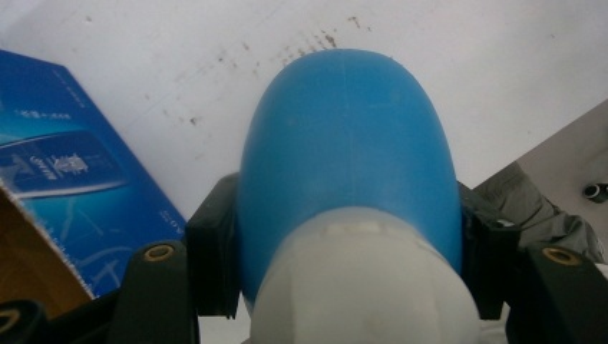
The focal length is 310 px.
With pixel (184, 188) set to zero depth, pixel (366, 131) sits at -11.5 inches.
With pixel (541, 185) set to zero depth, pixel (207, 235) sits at -39.1 inches.
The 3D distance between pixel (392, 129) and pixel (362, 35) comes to 12.0 inches.
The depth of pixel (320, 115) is 3.1 inches.
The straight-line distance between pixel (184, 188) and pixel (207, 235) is 12.6 inches.
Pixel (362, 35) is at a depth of 13.6 inches.
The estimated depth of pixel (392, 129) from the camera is 3.1 inches.
